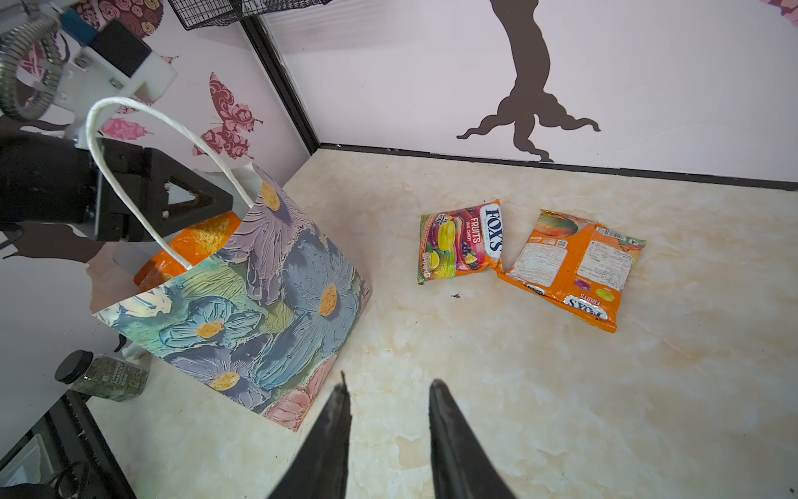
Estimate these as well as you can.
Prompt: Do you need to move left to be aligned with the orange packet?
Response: no

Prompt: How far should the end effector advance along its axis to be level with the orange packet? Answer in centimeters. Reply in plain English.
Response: Ignoring sideways offset, the orange packet is ahead of the fingertips along the gripper's axis by 24 cm.

